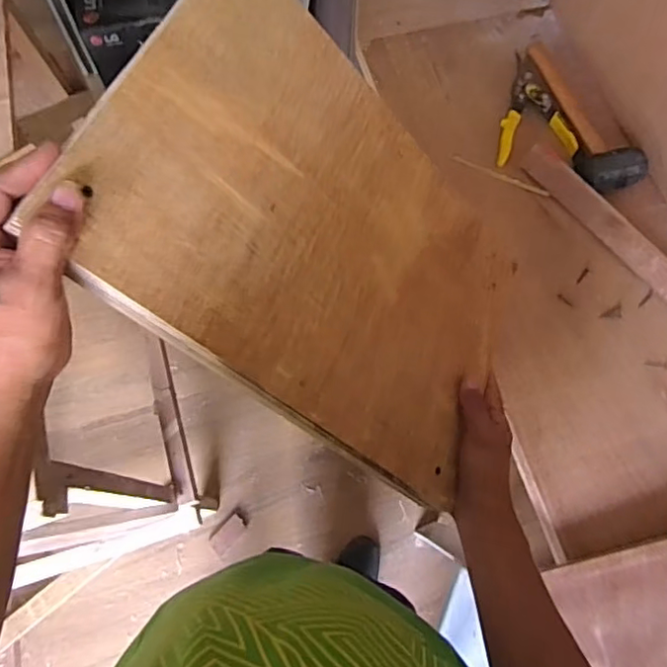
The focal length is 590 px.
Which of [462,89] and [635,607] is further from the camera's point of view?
[462,89]

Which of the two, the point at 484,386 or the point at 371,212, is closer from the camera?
the point at 371,212

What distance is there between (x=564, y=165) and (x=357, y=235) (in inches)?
20.49

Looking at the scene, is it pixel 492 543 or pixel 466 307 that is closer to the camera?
pixel 492 543

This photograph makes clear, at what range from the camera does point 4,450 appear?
13.88 inches

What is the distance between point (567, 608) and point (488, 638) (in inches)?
8.17

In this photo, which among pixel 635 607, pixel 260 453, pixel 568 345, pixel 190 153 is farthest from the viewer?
pixel 260 453

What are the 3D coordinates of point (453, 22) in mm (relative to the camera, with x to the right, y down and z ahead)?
(216, -564, 1015)

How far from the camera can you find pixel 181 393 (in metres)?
1.577

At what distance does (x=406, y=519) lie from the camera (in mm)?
1433

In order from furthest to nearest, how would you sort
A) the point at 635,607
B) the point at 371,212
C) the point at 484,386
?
1. the point at 635,607
2. the point at 484,386
3. the point at 371,212

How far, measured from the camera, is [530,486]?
2.520 feet

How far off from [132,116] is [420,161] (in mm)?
294

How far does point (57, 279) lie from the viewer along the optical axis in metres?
0.330

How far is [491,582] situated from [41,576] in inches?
45.52

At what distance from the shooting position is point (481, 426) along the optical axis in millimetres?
578

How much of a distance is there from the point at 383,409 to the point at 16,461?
28.6cm

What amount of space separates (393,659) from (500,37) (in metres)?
0.980

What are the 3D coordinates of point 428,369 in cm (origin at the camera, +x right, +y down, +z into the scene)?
(9.1, 3.1, 56.8)

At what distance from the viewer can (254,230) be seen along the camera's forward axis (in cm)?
43.8

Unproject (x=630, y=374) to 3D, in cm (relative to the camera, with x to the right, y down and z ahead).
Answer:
(40.6, 5.1, 81.4)

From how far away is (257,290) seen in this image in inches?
17.32

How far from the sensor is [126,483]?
93.8 cm
